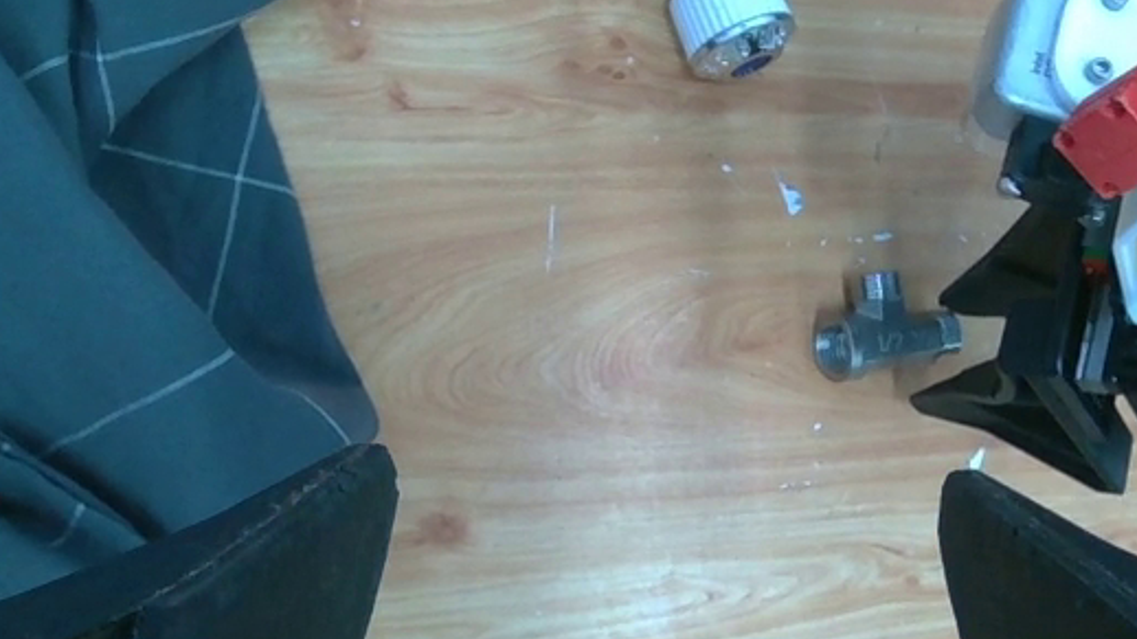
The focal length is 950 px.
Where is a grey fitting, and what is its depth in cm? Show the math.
Position in the image: (881, 339)
Edges: (871, 273), (893, 364)
Size in pixels = sqrt((893 - 871)^2 + (364 - 273)^2) = 94 px
Real size: about 3.5 cm
Distance = focal length * real size / size in pixels = 950 * 3.5 / 94 = 35.4 cm
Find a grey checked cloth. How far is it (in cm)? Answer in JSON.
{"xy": [34, 361], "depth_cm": 23.0}
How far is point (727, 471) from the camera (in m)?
0.349
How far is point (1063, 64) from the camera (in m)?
0.203
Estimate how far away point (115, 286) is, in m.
0.220
